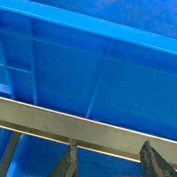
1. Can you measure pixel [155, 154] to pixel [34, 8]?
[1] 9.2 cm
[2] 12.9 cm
2
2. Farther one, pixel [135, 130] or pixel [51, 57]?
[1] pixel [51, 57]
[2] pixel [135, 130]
2
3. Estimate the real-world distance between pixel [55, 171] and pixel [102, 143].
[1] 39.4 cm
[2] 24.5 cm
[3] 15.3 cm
2
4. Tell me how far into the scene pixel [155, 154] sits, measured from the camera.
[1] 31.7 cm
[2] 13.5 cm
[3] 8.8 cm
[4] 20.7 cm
3
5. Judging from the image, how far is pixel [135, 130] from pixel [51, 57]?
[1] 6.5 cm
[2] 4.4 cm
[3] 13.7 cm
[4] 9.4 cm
3
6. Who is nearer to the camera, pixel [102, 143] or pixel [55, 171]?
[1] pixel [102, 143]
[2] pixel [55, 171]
2
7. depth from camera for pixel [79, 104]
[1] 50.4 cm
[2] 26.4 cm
2
